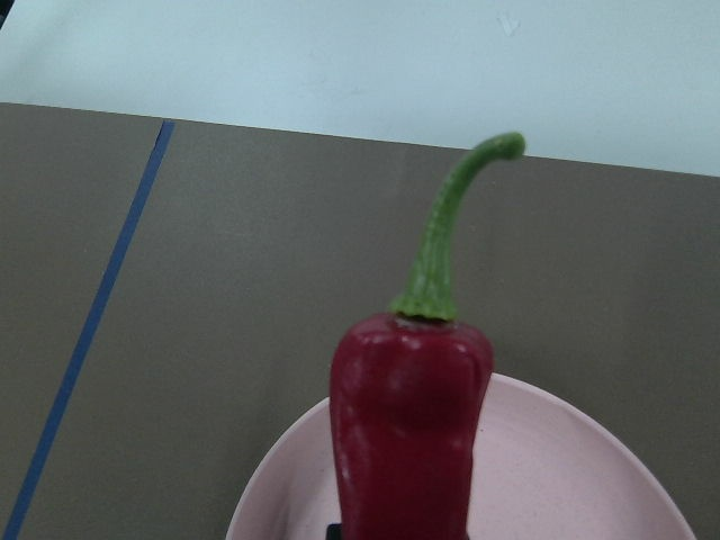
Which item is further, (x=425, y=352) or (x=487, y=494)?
(x=487, y=494)

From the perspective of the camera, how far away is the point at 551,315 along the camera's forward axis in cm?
25.8

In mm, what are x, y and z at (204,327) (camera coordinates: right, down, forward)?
(-93, 33, 310)

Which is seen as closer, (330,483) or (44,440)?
(330,483)

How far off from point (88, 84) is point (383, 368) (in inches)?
21.17

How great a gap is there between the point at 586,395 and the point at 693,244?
8.9 centimetres

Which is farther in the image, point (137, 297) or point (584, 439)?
point (137, 297)

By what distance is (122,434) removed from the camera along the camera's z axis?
30.5cm

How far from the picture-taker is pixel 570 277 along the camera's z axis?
26.1cm

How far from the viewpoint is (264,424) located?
282mm

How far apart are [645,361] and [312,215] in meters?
0.191

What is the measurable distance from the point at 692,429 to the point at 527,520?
0.083 meters

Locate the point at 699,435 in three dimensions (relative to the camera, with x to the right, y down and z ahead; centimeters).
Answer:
(14.7, 7.1, 22.6)

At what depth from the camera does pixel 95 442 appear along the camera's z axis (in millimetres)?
308

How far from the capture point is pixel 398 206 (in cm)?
29.8

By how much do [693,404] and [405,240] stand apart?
156mm

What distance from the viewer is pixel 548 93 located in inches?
15.22

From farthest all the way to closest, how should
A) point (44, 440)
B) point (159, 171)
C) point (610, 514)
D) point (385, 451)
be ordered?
1. point (159, 171)
2. point (44, 440)
3. point (610, 514)
4. point (385, 451)

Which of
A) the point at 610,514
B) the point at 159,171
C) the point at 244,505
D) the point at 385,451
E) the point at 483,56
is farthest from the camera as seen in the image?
the point at 483,56

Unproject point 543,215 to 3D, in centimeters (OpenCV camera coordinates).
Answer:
(9.6, -3.0, 27.4)

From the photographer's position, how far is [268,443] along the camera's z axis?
0.278 m

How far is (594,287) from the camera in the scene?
0.256 m

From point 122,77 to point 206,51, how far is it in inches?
3.69
